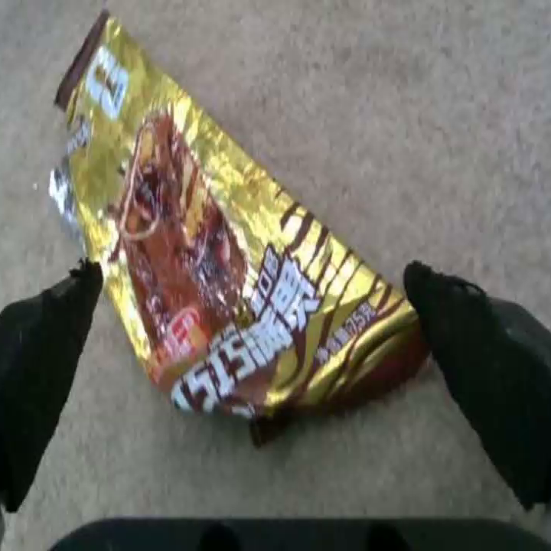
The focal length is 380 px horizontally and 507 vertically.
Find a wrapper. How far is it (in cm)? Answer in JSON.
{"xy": [216, 291], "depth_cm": 13.4}
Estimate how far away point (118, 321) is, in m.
0.157
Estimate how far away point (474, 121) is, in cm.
13.5
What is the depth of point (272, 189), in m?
0.135
